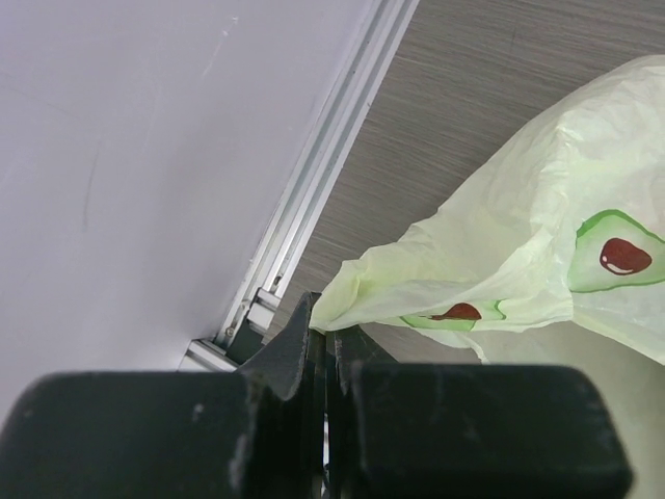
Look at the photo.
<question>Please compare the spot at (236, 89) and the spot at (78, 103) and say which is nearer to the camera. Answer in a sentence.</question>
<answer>The closer one is the spot at (78, 103).</answer>
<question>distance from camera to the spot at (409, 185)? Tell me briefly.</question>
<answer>0.441 meters, roughly.</answer>
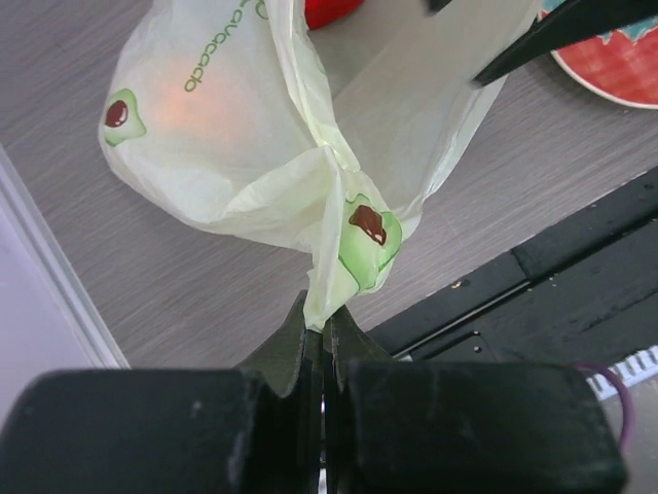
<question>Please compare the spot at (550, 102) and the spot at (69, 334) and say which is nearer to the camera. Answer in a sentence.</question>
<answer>The closer one is the spot at (550, 102).</answer>
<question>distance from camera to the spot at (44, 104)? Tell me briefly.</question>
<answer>0.425 meters, roughly.</answer>
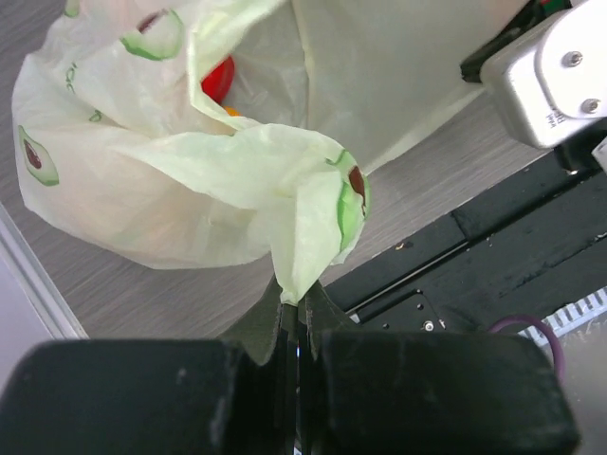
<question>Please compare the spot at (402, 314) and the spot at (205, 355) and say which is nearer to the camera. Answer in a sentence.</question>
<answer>The closer one is the spot at (205, 355).</answer>
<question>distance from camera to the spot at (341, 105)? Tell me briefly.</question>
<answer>0.370 meters, roughly.</answer>
